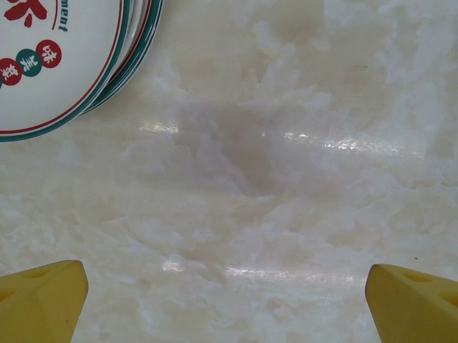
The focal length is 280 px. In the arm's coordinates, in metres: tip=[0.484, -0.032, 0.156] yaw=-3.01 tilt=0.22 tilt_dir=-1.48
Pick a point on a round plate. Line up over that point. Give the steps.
Round plate: pixel (61, 46)
Where the gripper would land: (225, 175)
Error right in the picture ≈ -0.103 m
Error up in the picture ≈ 0.092 m
Picture right, in the arm's axes = (cos(yaw), sin(yaw)) = (cos(-3.01), sin(-3.01)) = (-0.991, -0.131)
Picture up, in the arm's axes = (-sin(yaw), cos(yaw)) = (0.131, -0.991)
Move = error right × picture right + error up × picture up = -0.103 × (-0.991, -0.131) + 0.092 × (0.131, -0.991) = (0.114, -0.078) m
Goal = tip + move = (0.484, -0.032) + (0.114, -0.078) = (0.598, -0.110) m
Distance to move = √(0.114² + (-0.078)²) = 0.138 m
Lined up before the move (within 0.02 m)? 0.138 ≥ 0.02, so no
